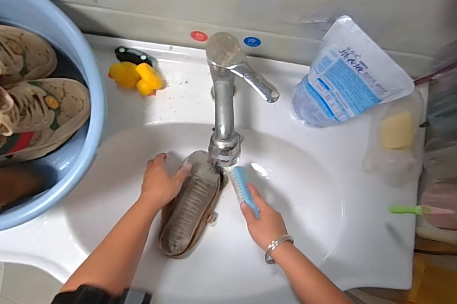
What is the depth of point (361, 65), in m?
0.416
